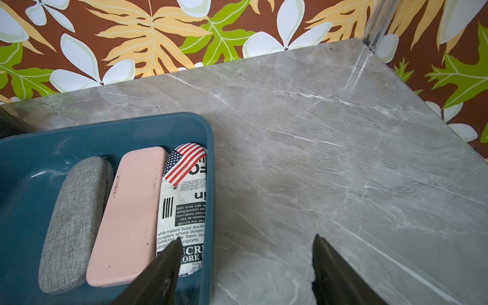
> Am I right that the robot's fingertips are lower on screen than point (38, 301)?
no
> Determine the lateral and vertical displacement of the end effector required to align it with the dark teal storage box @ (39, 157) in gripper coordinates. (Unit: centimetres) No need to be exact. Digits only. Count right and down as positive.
[-33, 4]
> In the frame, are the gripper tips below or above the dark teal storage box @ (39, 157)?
below
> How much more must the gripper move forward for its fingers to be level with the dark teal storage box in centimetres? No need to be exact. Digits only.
18
